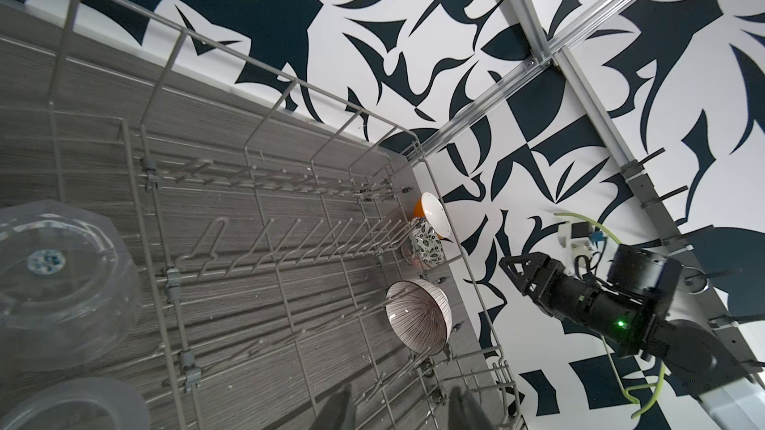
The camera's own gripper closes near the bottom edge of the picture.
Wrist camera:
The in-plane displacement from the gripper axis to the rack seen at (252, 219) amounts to 7.8 inches left and 2.9 inches down.
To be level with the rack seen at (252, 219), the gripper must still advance 12.5 inches.
